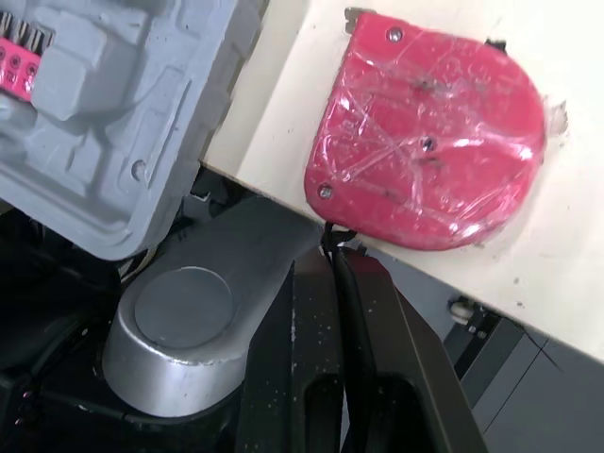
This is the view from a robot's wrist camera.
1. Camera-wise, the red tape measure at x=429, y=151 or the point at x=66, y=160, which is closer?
The red tape measure at x=429, y=151
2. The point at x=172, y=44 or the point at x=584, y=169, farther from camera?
The point at x=172, y=44
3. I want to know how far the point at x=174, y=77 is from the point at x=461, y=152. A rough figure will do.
10 centimeters
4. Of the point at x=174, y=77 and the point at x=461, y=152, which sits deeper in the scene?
The point at x=174, y=77
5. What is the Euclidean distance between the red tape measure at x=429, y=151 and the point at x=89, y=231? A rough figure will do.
11 centimeters
